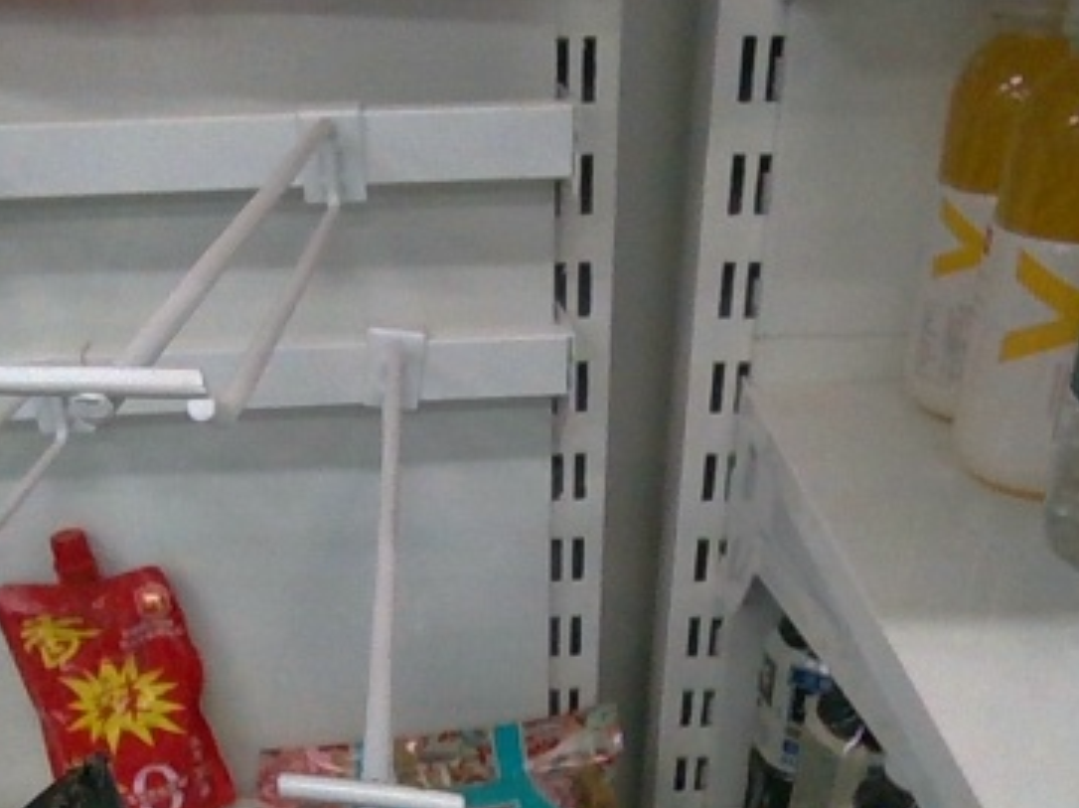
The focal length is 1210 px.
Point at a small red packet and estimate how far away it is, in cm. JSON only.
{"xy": [99, 642], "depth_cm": 60.6}
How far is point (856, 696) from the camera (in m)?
0.428
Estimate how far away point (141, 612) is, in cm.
60.2
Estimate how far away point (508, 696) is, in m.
0.669
